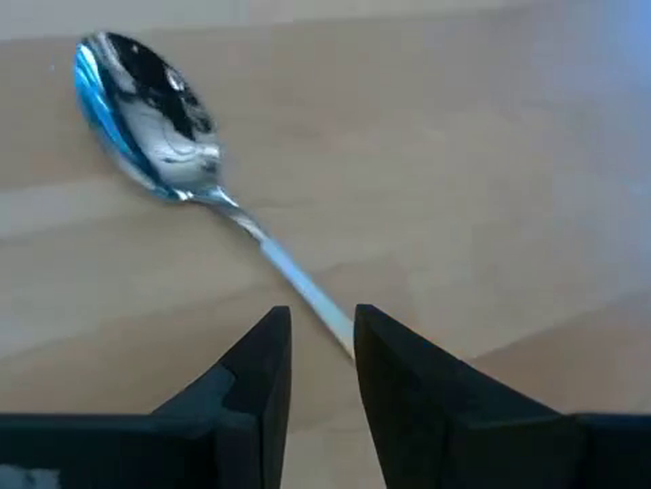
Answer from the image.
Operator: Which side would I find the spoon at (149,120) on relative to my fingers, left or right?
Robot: Left for the spoon at (149,120).
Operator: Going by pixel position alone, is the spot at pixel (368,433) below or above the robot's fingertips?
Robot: The spot at pixel (368,433) appears below the robot's fingertips in the photo.
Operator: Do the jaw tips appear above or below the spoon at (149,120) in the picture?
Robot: The jaw tips appear below the spoon at (149,120) in the picture.
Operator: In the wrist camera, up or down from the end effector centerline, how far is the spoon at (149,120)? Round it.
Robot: A correction of 2 inches up.
